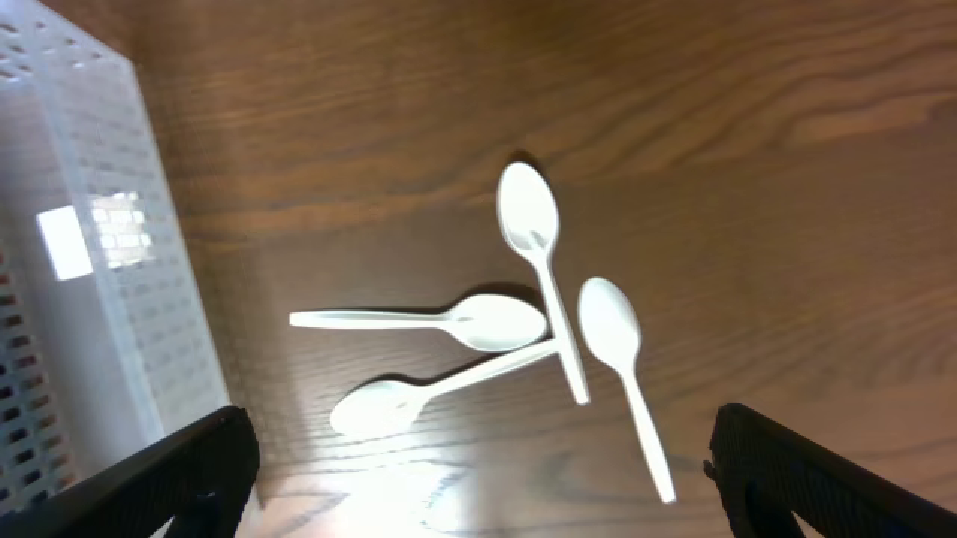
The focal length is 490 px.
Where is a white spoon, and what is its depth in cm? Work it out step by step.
Pixel: (494, 322)
Opposite edges: (290, 322), (546, 322)
Span in pixels = 546 - 290 = 256 px
Actual span ≈ 17.1 cm
Depth = focal length · actual span / span in pixels = 490 · 17.1 / 256 = 32.7 cm
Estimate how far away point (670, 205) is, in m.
0.325
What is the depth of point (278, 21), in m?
0.307
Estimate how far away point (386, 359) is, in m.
0.329
